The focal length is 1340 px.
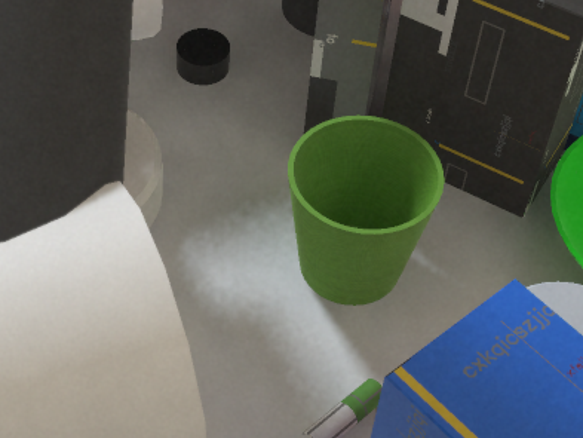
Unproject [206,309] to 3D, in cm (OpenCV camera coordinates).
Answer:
(-4.7, 5.1, 74.8)

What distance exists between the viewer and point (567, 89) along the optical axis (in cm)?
72.9

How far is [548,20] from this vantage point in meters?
0.696

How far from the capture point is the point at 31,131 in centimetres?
31.8

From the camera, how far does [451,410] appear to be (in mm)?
473

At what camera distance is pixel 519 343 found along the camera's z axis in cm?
49.3

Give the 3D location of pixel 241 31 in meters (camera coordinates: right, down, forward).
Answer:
(-0.033, -0.123, 0.890)

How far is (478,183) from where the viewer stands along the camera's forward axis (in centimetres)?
80.4

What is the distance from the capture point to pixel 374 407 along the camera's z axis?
2.317ft

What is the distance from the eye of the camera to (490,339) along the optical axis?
1.619 ft

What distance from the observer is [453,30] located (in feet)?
2.404
